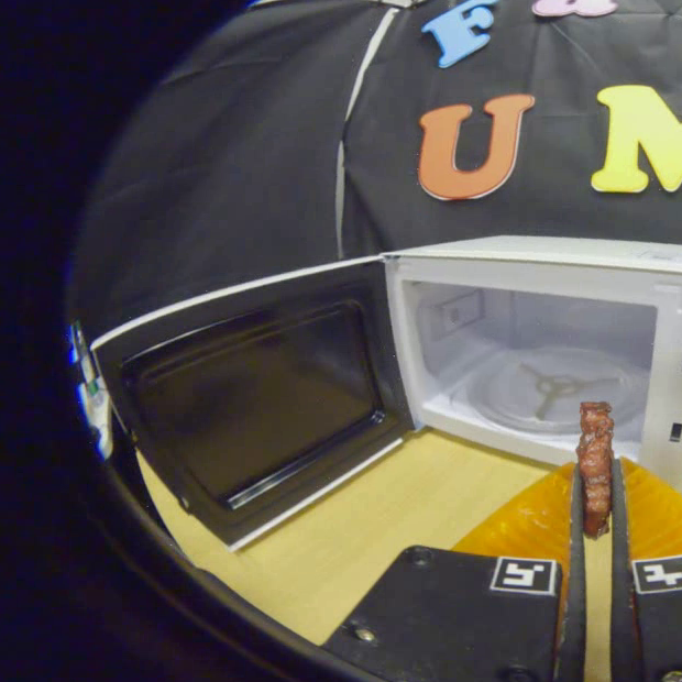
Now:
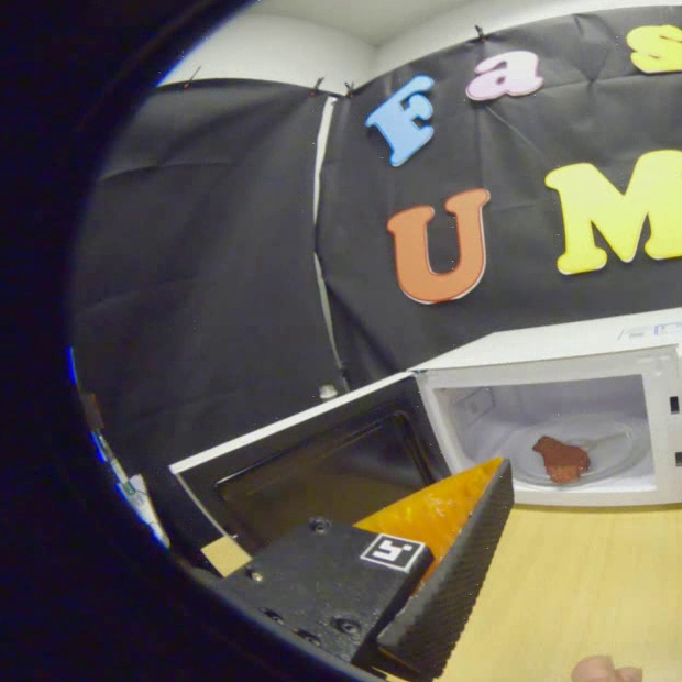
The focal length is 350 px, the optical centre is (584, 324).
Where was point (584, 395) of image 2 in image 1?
[585, 330]
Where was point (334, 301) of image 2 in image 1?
[350, 191]
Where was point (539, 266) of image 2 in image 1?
[571, 179]
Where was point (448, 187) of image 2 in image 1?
[492, 90]
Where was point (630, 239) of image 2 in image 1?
[678, 169]
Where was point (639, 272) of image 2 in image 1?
[681, 206]
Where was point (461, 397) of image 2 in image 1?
[440, 299]
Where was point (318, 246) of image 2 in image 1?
[346, 135]
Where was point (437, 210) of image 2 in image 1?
[474, 110]
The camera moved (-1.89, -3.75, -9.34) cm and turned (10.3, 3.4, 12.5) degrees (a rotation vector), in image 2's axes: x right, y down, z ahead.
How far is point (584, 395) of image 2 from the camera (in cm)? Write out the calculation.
Match in image 1: (585, 330)
Lens distortion: too large to triangulate
Depth by eye ≈ 67.9 cm
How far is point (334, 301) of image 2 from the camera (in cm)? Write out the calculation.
Match in image 1: (350, 191)
Lens distortion: too large to triangulate
Depth by eye ≈ 85.9 cm
